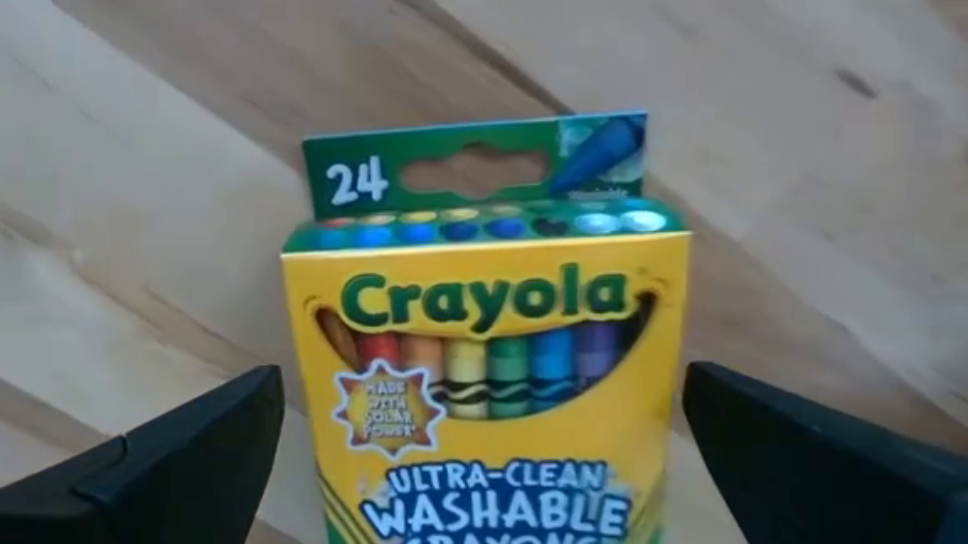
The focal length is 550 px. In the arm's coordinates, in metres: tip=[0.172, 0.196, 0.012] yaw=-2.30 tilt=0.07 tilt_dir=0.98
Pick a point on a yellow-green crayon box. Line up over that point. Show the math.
Yellow-green crayon box: pixel (487, 309)
Going straight down, the gripper lands at: (489, 387)
Gap right in the image ~ -0.001 m
Gap up in the image ~ 0.019 m
Image right, in the arm's axes = (cos(yaw), sin(yaw)) = (cos(-2.30), sin(-2.30)) = (-0.666, -0.746)
Image up, in the arm's axes = (-sin(yaw), cos(yaw)) = (0.746, -0.666)
Move = gap right * image right + gap up * image up = -0.001 * (-0.666, -0.746) + 0.019 * (0.746, -0.666) = (0.015, -0.012) m
Target = tip + move = (0.172, 0.196) + (0.015, -0.012) = (0.187, 0.184) m
Length of the move = sqrt(0.015**2 + (-0.012)**2) = 0.019 m
Lined up before moving (within 0.02 m)? 0.019 < 0.02, so yes
